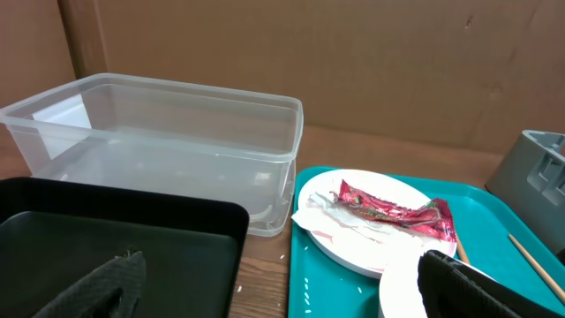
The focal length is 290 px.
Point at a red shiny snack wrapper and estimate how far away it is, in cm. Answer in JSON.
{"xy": [428, 220], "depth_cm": 30.5}
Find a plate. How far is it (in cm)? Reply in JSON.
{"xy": [381, 185], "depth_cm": 41.3}
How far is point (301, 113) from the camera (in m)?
0.381
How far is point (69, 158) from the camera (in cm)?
31.2
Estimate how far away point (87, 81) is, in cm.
40.9
